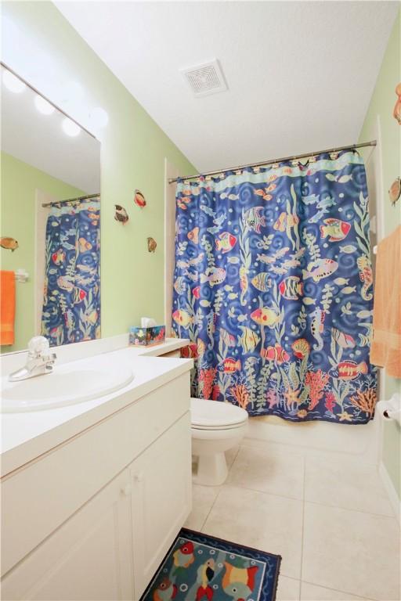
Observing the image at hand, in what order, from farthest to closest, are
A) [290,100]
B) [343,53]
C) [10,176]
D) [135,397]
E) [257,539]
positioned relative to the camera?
[290,100] → [343,53] → [257,539] → [10,176] → [135,397]

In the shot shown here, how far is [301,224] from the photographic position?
6.37ft

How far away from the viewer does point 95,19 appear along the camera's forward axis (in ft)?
4.32

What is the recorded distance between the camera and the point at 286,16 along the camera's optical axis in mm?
1299

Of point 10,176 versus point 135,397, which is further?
point 10,176

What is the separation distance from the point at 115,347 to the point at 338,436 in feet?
5.25

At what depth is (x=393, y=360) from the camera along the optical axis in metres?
1.17

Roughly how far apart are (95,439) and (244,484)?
1.25 metres

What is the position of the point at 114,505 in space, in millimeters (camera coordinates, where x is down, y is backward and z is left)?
(566, -769, 236)

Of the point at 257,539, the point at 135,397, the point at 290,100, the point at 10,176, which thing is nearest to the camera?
the point at 135,397

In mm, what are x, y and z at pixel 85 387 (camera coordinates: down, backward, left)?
(320, -1022, 421)

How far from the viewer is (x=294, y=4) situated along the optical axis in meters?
1.25

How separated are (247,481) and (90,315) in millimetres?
1304

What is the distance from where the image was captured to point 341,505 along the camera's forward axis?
1.44 m

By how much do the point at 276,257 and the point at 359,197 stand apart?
621 millimetres

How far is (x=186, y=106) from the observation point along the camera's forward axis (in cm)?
185

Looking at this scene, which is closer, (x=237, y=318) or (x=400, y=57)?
(x=400, y=57)

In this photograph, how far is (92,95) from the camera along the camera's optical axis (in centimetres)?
147

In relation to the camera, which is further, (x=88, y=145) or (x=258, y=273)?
(x=258, y=273)

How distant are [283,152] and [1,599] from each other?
2.83 meters

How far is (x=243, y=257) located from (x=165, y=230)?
2.15ft

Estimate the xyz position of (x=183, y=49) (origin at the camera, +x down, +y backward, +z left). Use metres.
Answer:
(-1.31, -1.45, 0.09)

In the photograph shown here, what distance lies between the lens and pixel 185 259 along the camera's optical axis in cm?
220
